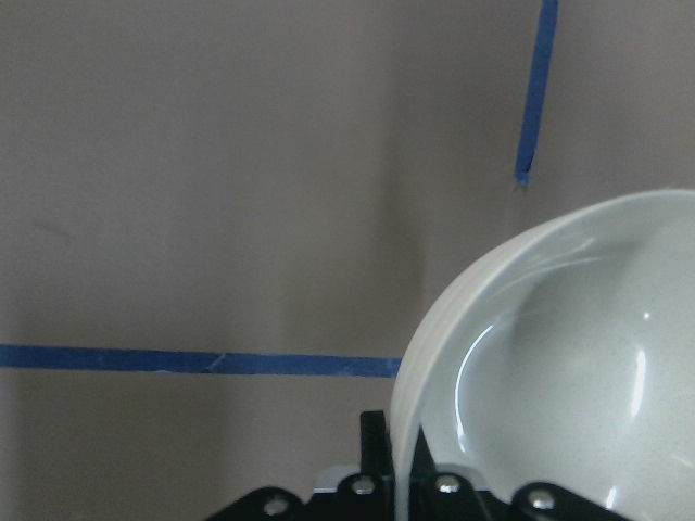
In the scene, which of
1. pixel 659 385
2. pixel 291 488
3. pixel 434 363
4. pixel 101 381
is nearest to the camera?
pixel 434 363

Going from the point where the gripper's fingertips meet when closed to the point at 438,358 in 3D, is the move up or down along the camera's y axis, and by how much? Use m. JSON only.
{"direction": "up", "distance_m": 0.031}

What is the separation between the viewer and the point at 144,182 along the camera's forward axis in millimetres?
213

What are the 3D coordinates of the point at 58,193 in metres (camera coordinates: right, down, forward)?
(-0.120, -0.028, 0.207)

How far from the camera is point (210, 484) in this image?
23.6 cm

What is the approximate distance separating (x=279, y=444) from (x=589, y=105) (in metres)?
0.224

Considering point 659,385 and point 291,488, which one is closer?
point 659,385

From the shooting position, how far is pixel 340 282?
0.236 metres

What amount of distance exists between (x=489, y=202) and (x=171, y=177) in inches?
5.80

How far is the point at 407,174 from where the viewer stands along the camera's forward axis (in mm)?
235

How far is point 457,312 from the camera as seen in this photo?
0.144 m

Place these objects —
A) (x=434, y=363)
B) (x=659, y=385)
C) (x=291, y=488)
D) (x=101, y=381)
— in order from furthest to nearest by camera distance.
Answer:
1. (x=291, y=488)
2. (x=101, y=381)
3. (x=659, y=385)
4. (x=434, y=363)

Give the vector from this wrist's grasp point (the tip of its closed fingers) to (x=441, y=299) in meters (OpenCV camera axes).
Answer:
(0.017, -0.046, 0.002)

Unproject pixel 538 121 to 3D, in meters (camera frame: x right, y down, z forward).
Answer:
(0.091, -0.069, 0.245)

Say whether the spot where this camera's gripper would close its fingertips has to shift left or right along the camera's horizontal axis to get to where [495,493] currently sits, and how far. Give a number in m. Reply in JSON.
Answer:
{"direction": "right", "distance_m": 0.038}

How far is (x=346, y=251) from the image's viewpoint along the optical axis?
234 millimetres

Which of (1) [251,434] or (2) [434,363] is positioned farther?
(1) [251,434]

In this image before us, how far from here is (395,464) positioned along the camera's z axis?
0.425 feet

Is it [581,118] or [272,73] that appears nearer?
[272,73]

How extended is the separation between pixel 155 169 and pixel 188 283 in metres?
0.051

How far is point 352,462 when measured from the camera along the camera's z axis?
0.249 m

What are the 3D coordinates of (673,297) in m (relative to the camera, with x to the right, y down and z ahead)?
(0.117, 0.013, 0.182)

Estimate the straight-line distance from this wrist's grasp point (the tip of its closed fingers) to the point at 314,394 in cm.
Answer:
8.5

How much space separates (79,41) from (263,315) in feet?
0.443

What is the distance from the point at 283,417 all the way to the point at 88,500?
0.307 feet

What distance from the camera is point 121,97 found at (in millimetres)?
207

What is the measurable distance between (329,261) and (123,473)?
0.134m
